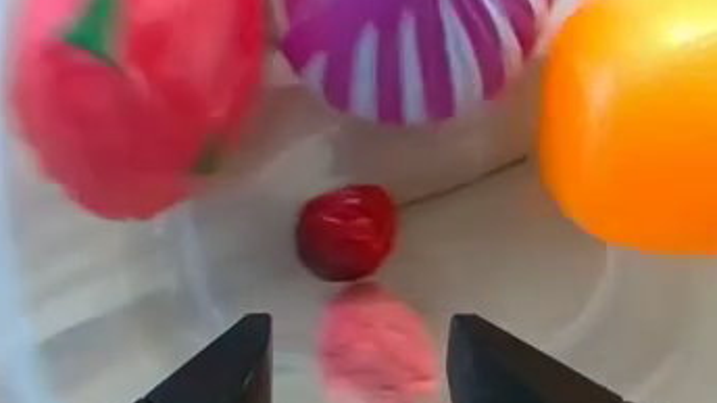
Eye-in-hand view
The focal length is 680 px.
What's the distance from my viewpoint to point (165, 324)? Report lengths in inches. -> 6.6 inches.
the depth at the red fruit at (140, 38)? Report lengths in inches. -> 4.4 inches.
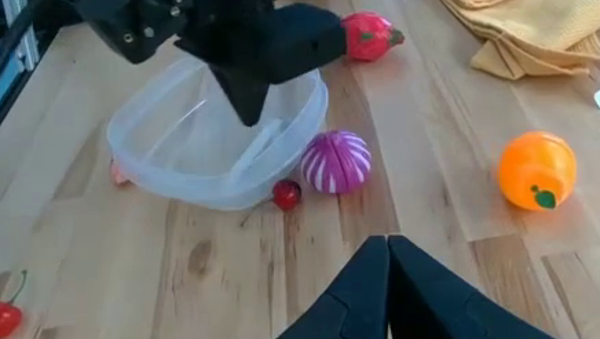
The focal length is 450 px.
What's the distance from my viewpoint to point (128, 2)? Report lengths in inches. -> 9.5 inches.
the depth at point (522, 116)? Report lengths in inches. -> 15.1 inches.
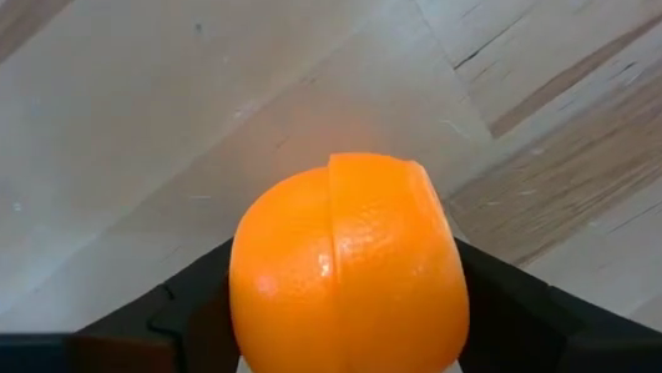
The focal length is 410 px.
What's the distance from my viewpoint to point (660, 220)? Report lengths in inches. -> 5.2 inches.
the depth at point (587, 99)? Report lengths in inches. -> 4.4 inches.
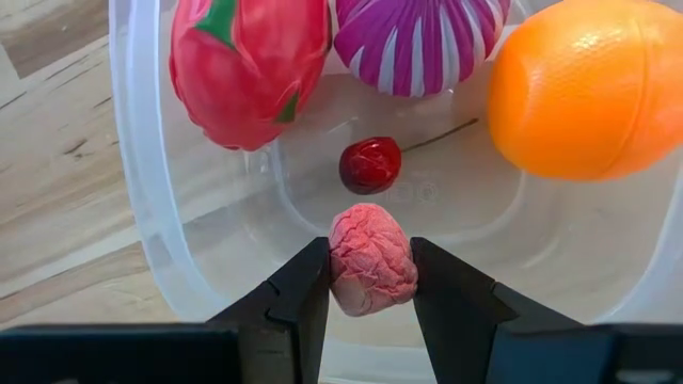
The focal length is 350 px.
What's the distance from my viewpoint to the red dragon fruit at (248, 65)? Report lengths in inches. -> 3.7 inches.
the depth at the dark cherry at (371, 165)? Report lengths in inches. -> 4.7 inches.
